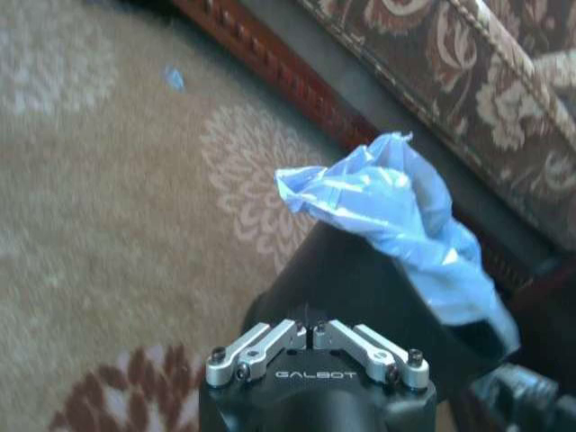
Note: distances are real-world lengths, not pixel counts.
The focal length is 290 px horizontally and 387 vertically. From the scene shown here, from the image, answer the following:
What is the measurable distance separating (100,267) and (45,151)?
157 millimetres

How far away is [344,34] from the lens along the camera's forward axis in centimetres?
63.0

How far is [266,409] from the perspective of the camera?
0.11m

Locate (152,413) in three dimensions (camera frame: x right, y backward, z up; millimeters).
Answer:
(-157, -327, -164)

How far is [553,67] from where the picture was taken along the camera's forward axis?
1079mm

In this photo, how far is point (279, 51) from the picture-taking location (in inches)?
28.30

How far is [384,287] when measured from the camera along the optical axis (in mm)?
274

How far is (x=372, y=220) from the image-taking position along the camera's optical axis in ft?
0.84

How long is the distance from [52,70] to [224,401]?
57.1cm

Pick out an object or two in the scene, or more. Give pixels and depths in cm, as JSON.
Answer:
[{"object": "bag", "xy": [387, 216], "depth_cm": 26.1}]

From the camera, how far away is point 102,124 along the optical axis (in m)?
0.49

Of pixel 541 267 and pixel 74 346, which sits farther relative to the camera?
pixel 541 267

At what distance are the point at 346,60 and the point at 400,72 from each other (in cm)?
13.8

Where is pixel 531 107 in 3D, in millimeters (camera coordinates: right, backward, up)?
(586, -714, 205)

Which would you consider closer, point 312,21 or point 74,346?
point 74,346

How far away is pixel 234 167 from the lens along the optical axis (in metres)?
0.63

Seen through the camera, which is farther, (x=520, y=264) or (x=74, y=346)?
(x=520, y=264)

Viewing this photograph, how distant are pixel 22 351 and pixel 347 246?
0.33 meters
